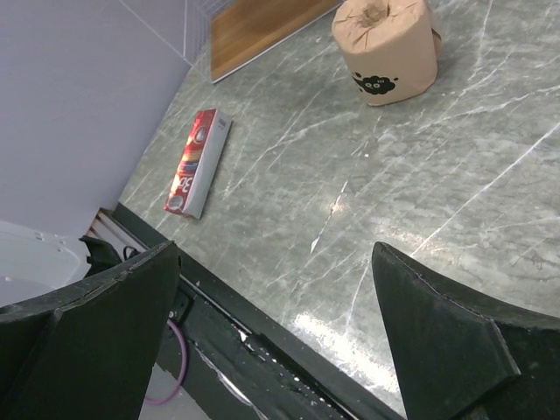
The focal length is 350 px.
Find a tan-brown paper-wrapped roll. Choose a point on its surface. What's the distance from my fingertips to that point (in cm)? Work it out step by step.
Where the fingertips would meet: at (274, 251), depth ≈ 14.9 cm
Tan-brown paper-wrapped roll: at (388, 41), depth ≈ 37.4 cm
Ahead = object depth − fingertip depth = 37.4 − 14.9 = 22.5 cm
Right of the fingertips ≈ 11.7 cm
Down from the fingertips ≈ -20.1 cm
Straight-line distance = √(ahead² + right² + down²) = √(22.5² + 11.7² + (-20.1)²) = 32.4 cm
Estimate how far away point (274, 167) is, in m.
0.55
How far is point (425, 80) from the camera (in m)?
0.44
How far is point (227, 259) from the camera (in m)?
0.54
